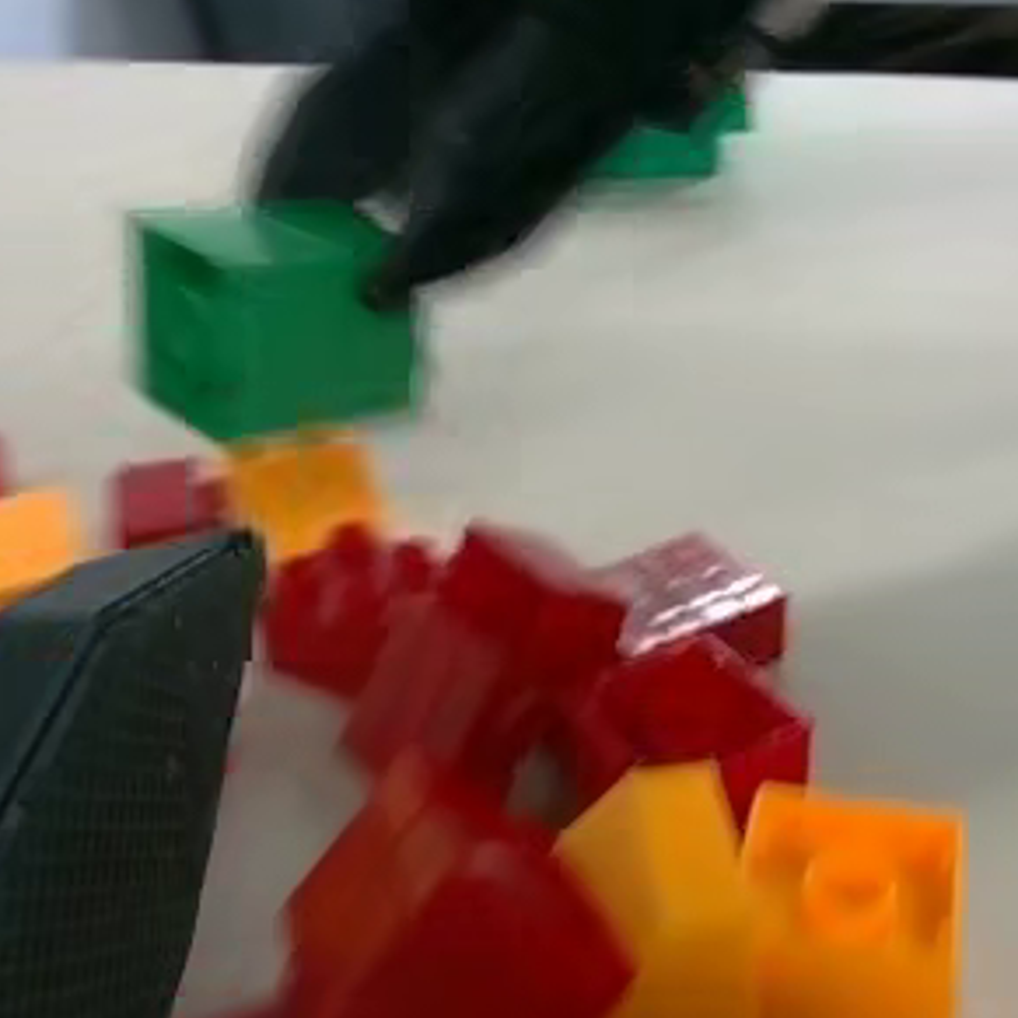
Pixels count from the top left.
Input: The green block at (x=257, y=334) less wide than 36 millimetres?
Output: No
Input: How far off is the green block at (x=257, y=334) from whoever took this picture? Roughly is fine. Write numbers in words.
Output: Two hundred forty-six millimetres
